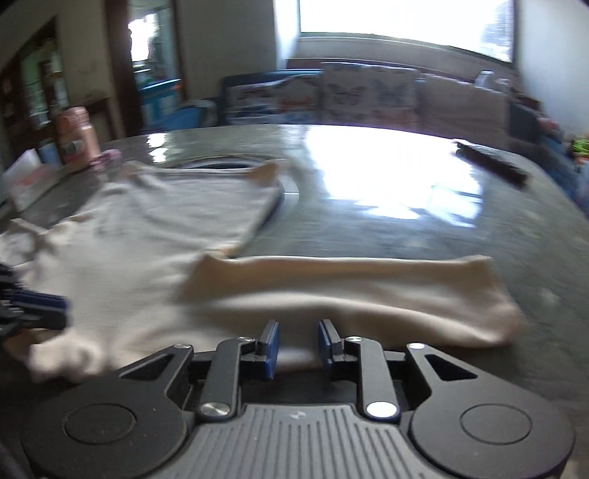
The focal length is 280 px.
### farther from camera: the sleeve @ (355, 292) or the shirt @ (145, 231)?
The shirt, by depth.

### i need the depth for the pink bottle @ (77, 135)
Close to 46 centimeters.

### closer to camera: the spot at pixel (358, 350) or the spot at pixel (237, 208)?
Going with the spot at pixel (358, 350).

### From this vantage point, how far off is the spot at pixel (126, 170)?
Somewhere near 40 centimeters.

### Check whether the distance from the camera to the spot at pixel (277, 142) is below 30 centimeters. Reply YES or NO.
NO

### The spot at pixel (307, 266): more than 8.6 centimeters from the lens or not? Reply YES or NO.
YES

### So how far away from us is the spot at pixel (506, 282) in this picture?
Its depth is about 19 centimeters.

